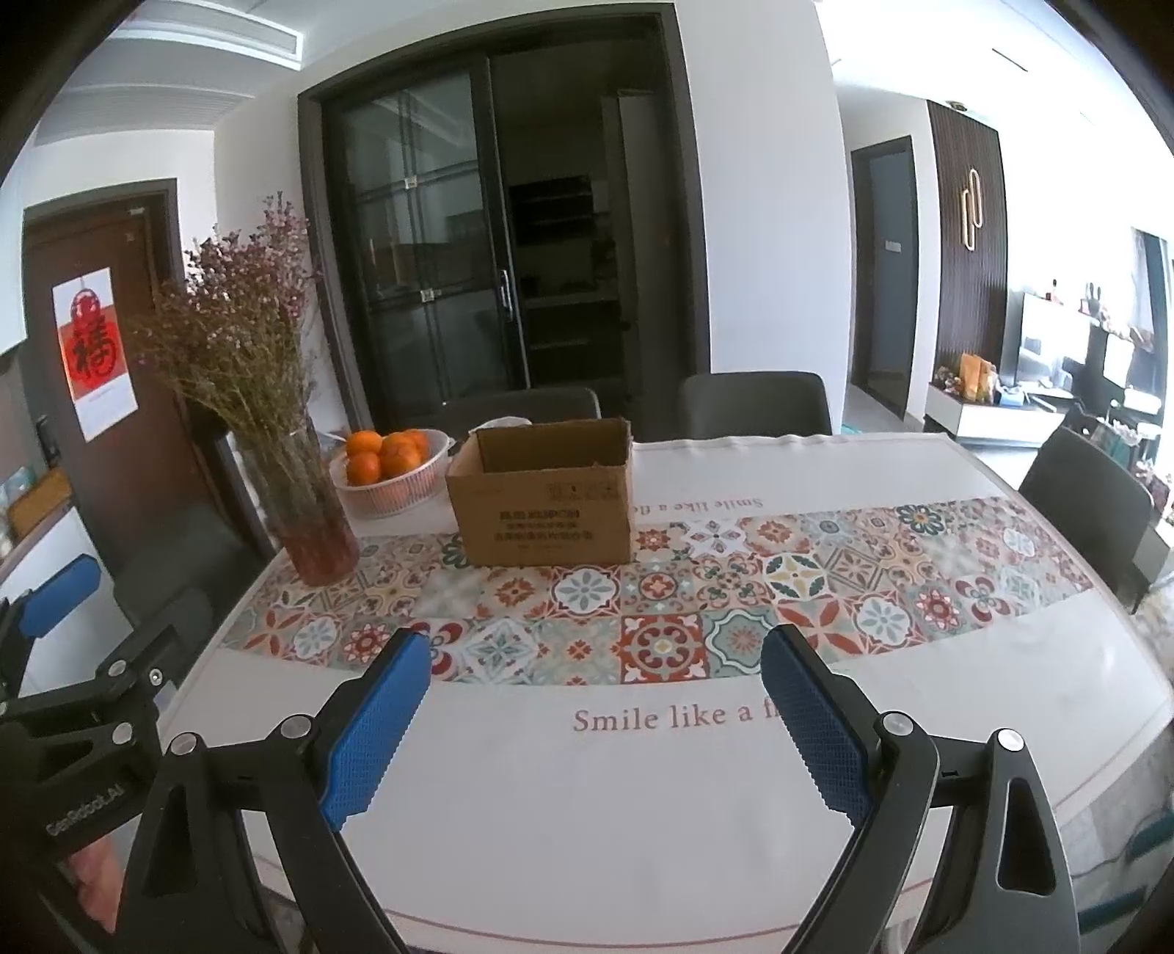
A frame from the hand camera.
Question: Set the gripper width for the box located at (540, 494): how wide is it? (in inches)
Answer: 9.1

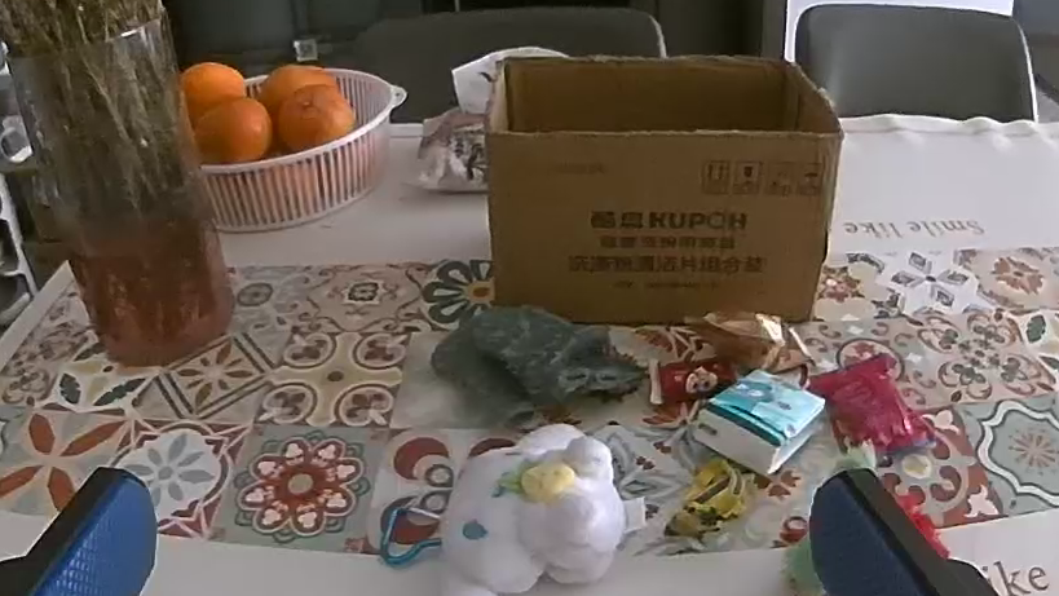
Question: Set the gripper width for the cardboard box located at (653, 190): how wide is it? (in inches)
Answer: 9.0

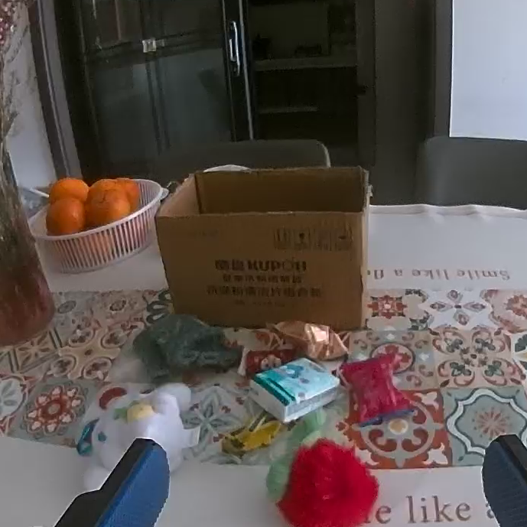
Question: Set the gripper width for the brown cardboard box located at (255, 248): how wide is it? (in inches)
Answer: 9.1

